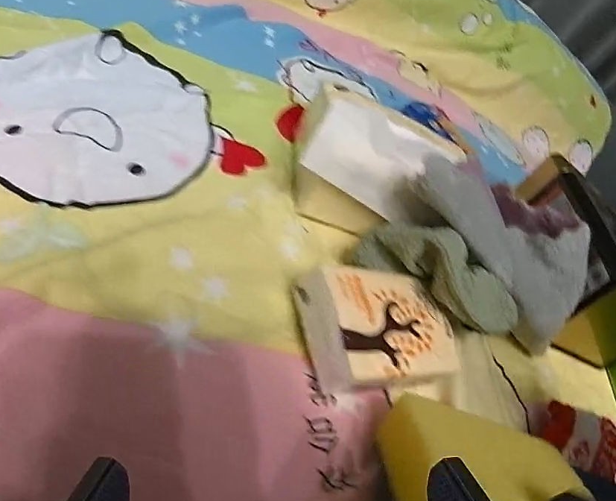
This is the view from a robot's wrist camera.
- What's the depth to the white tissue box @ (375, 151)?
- Approximately 22.8 cm.
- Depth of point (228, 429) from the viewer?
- Approximately 14.7 cm.
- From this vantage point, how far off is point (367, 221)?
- Approximately 25.0 cm.
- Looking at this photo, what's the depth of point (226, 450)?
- Approximately 14.1 cm.
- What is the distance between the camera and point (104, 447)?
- Approximately 12.0 cm.
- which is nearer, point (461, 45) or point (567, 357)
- Point (567, 357).
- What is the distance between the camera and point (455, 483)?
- Approximately 9.0 cm.
